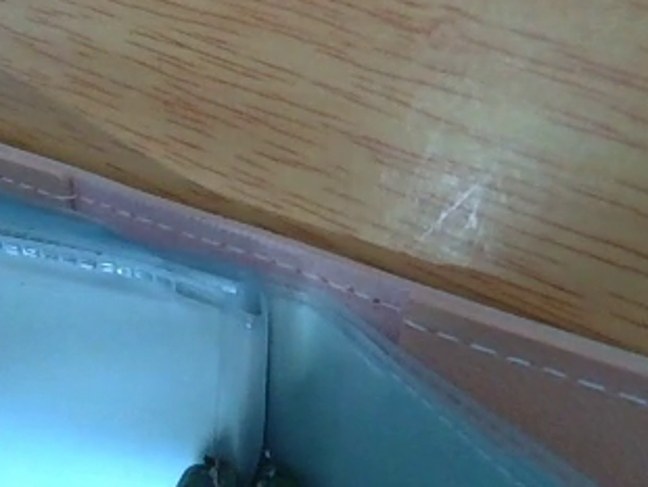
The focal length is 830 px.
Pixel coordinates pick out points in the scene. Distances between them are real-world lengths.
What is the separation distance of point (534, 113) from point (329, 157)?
0.064ft

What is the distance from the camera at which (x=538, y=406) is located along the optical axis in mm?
74

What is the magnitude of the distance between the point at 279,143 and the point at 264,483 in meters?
0.035

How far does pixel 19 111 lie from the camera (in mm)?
97

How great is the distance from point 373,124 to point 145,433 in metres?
0.045

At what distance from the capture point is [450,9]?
67mm

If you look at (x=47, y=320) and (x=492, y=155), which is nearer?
(x=492, y=155)

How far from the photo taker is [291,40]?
7.5 centimetres

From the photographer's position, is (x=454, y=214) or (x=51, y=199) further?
(x=51, y=199)

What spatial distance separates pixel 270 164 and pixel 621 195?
0.032 m

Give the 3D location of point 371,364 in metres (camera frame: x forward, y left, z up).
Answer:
(0.080, -0.004, -0.012)

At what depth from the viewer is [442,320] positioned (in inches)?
3.01

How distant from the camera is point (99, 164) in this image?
0.308 ft

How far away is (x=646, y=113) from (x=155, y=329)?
0.052 metres

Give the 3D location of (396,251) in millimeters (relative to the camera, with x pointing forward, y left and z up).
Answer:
(78, -7, -1)

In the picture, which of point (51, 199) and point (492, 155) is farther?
point (51, 199)

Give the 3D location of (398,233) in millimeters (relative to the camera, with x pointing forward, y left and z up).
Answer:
(77, -7, 1)

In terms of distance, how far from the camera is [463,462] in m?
0.078

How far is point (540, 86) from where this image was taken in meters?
0.066

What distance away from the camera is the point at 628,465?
0.072m
